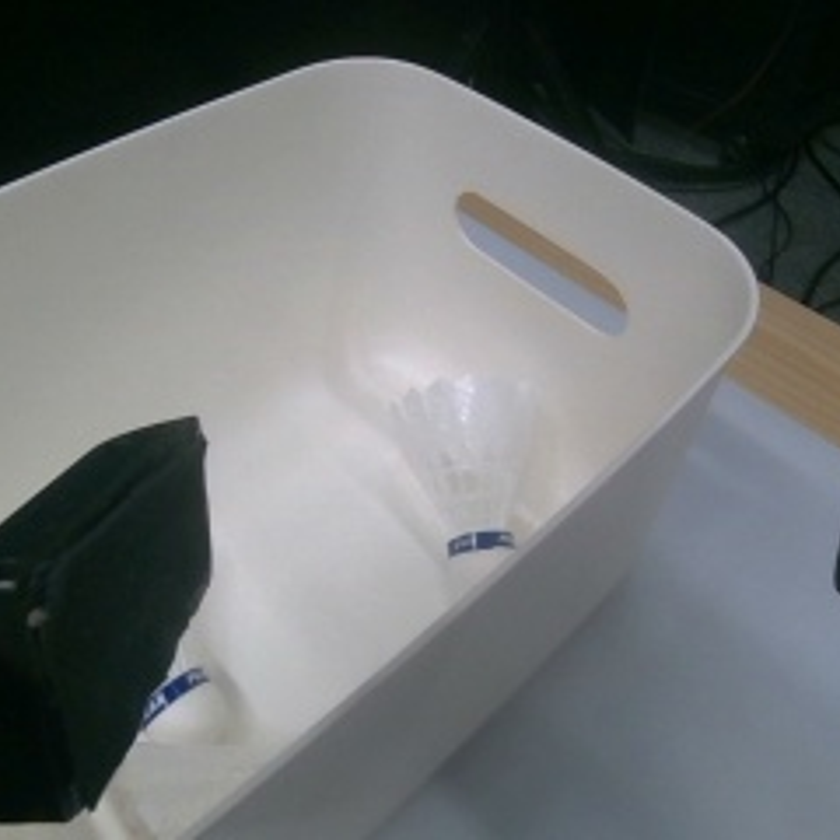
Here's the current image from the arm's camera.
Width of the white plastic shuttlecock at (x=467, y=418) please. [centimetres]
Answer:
Close to 4.9 centimetres.
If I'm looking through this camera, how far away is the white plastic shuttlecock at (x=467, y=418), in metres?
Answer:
Maybe 0.346 metres.
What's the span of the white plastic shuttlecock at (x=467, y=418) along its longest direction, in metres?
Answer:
Looks like 0.075 metres.
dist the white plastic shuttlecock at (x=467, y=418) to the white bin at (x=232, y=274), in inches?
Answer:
Roughly 4.7 inches in a straight line.
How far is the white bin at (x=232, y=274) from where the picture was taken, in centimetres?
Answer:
Roughly 30.2 centimetres from the viewpoint.
